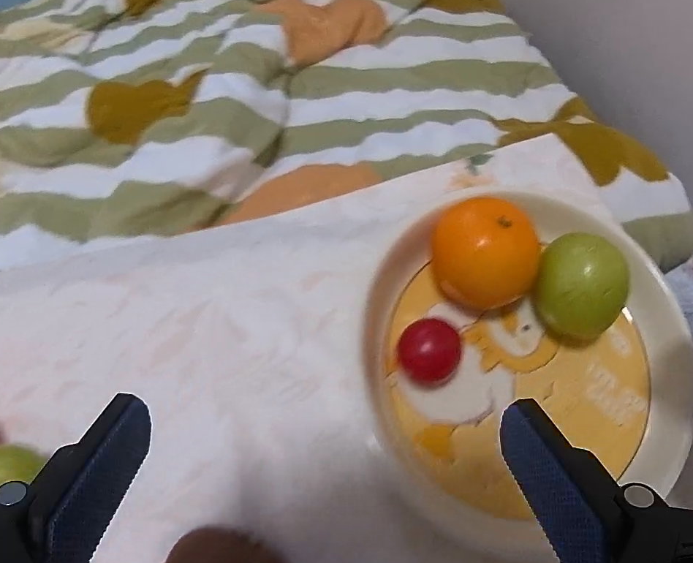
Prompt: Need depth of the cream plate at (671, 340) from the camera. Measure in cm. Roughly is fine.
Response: 21 centimetres

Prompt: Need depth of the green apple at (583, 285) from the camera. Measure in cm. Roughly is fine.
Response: 20 centimetres

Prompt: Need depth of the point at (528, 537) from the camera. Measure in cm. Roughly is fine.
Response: 16 centimetres

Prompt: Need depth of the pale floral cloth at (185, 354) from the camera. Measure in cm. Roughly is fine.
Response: 22 centimetres

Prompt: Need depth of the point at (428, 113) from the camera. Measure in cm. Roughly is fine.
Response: 58 centimetres

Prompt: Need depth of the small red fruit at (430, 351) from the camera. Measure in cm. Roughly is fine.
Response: 20 centimetres

